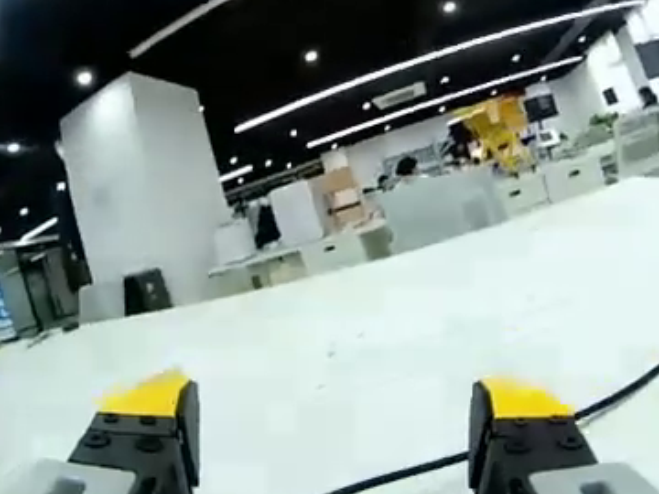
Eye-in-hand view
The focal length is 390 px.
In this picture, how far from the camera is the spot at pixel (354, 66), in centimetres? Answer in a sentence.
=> From where the picture was taken, the spot at pixel (354, 66) is about 461 centimeters away.
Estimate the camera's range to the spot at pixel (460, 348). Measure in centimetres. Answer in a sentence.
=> The estimated depth of the spot at pixel (460, 348) from the camera is 36 centimeters.
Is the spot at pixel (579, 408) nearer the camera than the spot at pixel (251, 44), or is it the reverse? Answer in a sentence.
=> Weighing the spot at pixel (579, 408) against the spot at pixel (251, 44) for camera distance, the nearer is the spot at pixel (579, 408).
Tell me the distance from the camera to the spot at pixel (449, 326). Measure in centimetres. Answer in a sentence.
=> Measured from the camera, the spot at pixel (449, 326) is 43 centimeters away.
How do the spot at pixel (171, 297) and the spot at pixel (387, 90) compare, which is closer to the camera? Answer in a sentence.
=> Between the spot at pixel (387, 90) and the spot at pixel (171, 297), the nearer to the camera turns out to be the spot at pixel (171, 297).
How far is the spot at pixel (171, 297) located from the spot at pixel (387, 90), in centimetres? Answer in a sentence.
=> The distance of the spot at pixel (171, 297) from the spot at pixel (387, 90) is about 371 centimeters.
